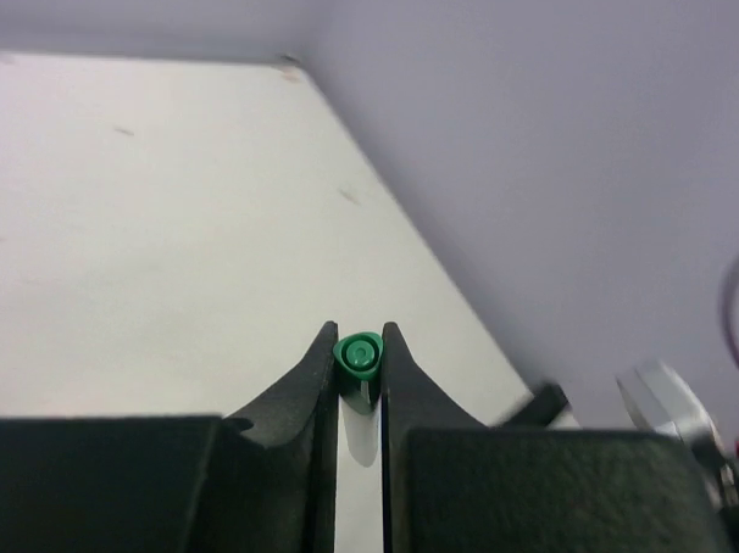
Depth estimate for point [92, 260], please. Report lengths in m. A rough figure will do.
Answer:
About 0.43m from the camera.
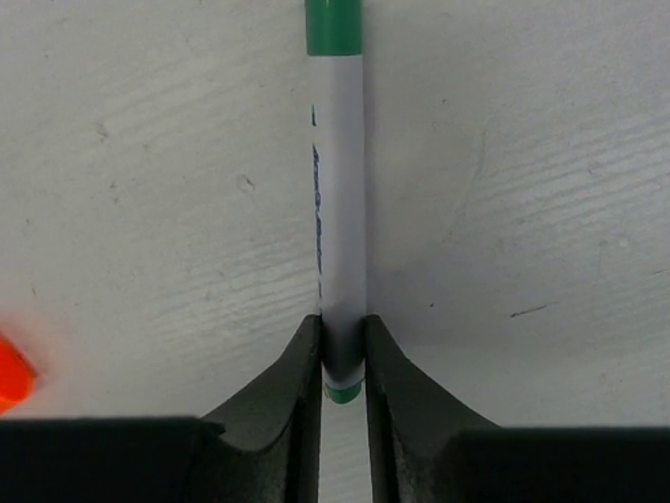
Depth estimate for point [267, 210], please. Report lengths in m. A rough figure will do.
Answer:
About 0.14m from the camera.
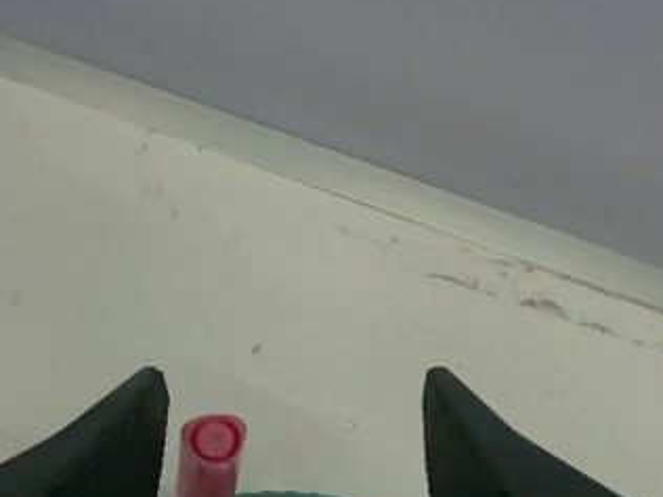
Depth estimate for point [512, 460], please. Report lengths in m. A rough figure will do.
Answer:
About 0.10m from the camera.
